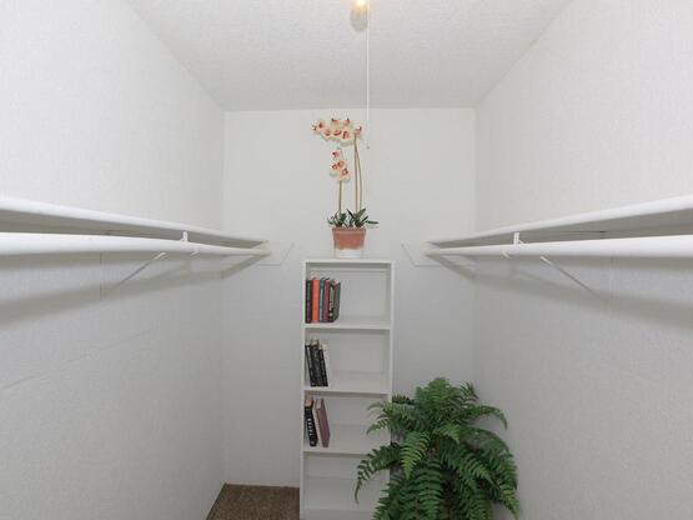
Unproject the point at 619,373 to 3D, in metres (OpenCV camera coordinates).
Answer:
(0.76, 0.31, 1.19)

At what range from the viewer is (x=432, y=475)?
1781 millimetres

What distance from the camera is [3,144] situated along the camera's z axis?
2.99 ft

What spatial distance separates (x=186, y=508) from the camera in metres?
2.04

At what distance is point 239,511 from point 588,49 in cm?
276

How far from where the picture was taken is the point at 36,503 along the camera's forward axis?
100 cm

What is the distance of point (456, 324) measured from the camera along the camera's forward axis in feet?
8.58

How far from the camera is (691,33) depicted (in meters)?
0.98

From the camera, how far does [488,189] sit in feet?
7.79

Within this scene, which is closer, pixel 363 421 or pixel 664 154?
pixel 664 154

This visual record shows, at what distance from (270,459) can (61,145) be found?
2234 millimetres

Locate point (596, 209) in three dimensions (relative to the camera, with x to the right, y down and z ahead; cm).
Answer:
(78, -16, 133)

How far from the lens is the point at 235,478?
8.69 ft

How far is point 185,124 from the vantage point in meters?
2.02

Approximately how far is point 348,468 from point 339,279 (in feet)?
3.78

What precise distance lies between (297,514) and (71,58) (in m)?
2.43

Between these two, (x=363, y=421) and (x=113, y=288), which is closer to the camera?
(x=113, y=288)

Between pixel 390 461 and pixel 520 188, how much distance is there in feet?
4.67

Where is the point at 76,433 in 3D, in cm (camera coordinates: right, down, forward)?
(-79, 50, 117)

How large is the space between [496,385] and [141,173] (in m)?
1.93

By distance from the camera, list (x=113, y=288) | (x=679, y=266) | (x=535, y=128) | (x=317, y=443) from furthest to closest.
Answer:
1. (x=317, y=443)
2. (x=535, y=128)
3. (x=113, y=288)
4. (x=679, y=266)

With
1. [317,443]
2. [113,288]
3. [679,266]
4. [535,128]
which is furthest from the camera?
[317,443]
